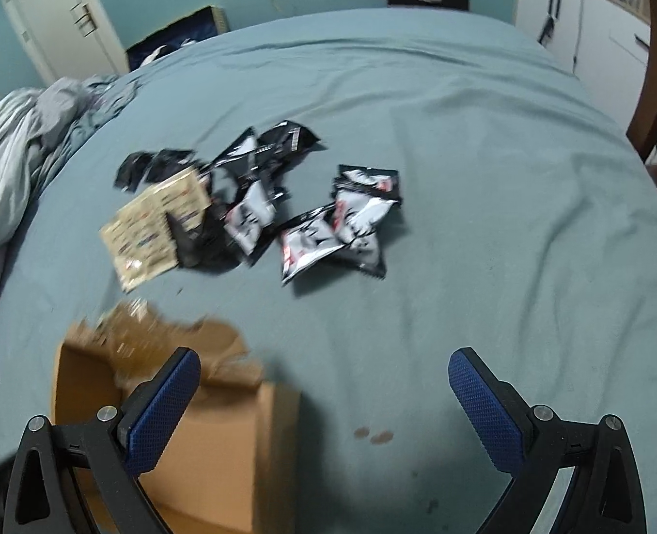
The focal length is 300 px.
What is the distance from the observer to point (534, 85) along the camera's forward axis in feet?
1.070

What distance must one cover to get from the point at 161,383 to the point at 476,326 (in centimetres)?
20.0

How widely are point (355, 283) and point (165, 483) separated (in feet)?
0.769

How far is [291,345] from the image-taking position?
21.4 centimetres

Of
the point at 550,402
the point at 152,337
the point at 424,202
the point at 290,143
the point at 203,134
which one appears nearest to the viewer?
the point at 152,337

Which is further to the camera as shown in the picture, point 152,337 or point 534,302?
point 534,302

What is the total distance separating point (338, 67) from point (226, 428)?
19.47 inches

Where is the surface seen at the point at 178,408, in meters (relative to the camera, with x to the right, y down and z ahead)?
(-0.052, 0.049, 0.086)

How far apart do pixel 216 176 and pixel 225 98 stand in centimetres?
19.7

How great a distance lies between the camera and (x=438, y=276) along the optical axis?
8.67 inches

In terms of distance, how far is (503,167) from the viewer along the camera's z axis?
25.8 centimetres

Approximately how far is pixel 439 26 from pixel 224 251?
26.28 inches

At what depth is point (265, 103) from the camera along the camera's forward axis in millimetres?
370

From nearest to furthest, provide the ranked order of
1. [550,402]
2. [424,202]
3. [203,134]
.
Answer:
1. [550,402]
2. [424,202]
3. [203,134]

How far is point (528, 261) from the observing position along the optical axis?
0.210 metres

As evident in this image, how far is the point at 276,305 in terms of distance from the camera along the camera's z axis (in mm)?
230

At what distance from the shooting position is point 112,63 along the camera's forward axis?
1329mm

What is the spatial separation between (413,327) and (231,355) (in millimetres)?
126

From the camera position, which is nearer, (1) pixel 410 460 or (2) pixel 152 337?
(2) pixel 152 337

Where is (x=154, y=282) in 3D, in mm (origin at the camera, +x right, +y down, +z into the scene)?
(-170, 15, 256)

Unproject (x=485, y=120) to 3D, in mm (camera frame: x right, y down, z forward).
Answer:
(191, -176, 294)

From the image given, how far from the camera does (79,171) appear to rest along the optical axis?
1.340 feet

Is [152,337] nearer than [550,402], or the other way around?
[152,337]
